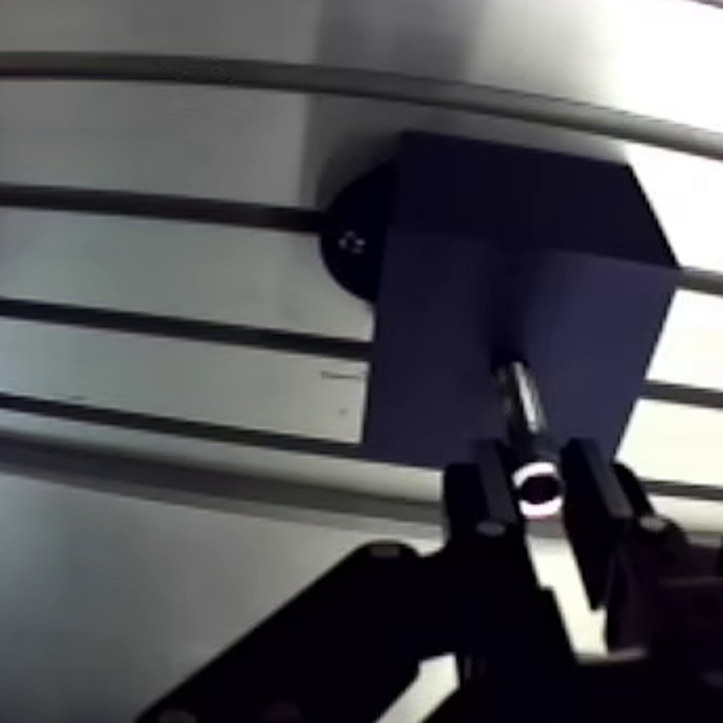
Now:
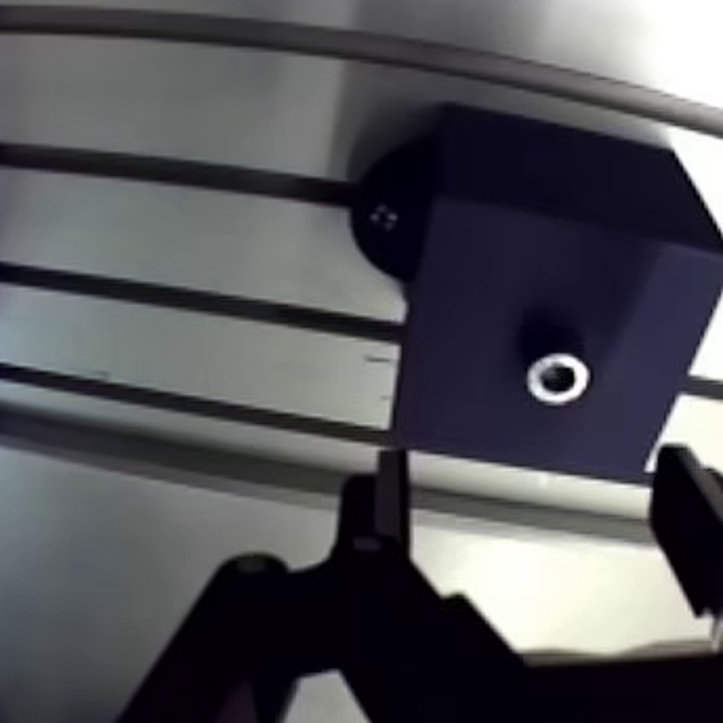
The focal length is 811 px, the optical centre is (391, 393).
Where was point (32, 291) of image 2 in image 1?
[10, 321]
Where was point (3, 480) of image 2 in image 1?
out of view
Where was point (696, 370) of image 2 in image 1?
[653, 375]
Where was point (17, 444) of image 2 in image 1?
[1, 467]
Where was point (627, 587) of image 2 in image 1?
hidden
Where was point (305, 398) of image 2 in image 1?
[269, 415]
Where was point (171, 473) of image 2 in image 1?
[146, 491]
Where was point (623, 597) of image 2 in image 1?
hidden
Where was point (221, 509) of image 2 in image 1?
[196, 524]
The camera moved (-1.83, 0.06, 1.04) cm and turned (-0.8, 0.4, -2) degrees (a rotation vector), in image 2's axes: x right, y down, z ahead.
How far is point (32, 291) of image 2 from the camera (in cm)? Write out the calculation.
Match in image 1: (10, 321)
Lens distortion: too large to triangulate
Depth ≈ 28.6 cm
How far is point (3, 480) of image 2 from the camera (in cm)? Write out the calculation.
Match in image 1: out of view, so can't triangulate
Depth ≈ 33.7 cm
